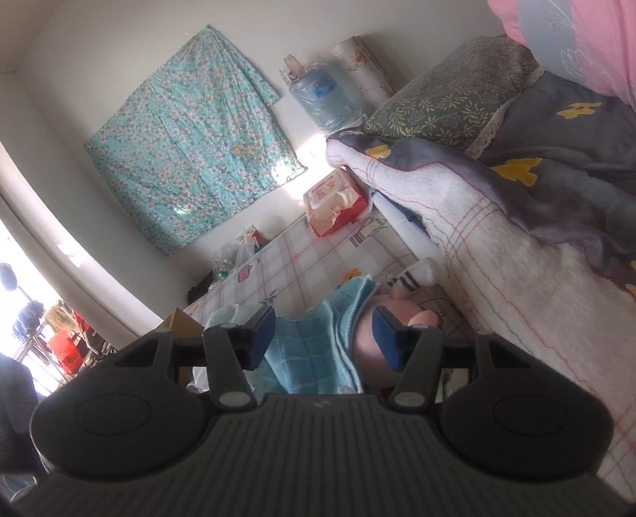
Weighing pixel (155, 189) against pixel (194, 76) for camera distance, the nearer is pixel (194, 76).
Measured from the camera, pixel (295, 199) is 2.05m away.
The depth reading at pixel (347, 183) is 0.56m.
